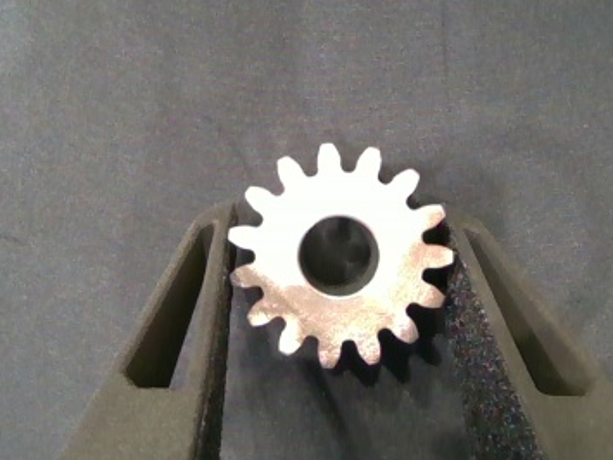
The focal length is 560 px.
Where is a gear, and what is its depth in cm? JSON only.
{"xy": [339, 246], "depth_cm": 12.5}
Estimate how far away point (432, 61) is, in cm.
12.7
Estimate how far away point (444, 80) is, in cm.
12.7
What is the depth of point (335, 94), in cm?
12.9
